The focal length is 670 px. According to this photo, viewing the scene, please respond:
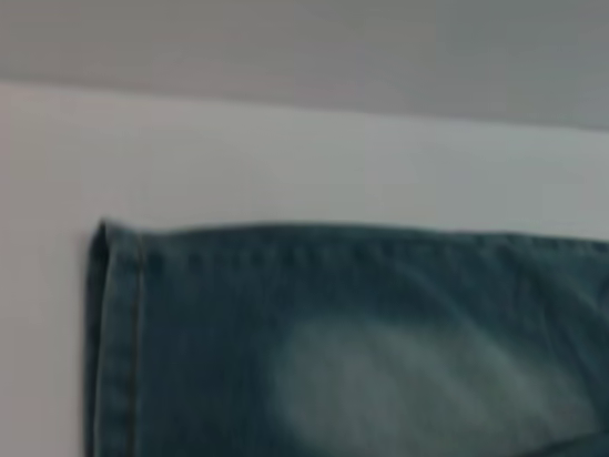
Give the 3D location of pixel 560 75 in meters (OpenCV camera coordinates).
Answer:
(0.207, -0.123, 0.559)

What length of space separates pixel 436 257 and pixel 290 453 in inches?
6.80

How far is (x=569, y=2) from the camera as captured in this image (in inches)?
19.80

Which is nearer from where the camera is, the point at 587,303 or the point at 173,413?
the point at 173,413

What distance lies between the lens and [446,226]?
1.511 ft

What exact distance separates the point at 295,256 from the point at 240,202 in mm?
61

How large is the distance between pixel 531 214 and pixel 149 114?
28.3 centimetres

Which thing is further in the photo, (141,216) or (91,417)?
(141,216)

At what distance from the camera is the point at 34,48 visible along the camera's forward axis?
0.412m

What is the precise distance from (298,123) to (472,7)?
0.474 feet

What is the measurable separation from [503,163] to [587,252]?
111 millimetres

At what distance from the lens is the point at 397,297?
0.379 m

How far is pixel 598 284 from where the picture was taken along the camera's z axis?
0.437 meters

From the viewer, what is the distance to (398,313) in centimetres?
37.0

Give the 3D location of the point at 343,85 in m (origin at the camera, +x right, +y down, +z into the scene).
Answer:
(0.029, -0.106, 0.505)

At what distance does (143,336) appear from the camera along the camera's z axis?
0.311 m

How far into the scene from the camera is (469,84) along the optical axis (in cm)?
53.8

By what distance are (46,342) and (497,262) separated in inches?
10.63

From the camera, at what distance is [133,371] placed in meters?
0.297

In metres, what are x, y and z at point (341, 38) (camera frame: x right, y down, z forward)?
(0.025, -0.132, 0.472)

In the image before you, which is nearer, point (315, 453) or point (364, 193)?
point (315, 453)
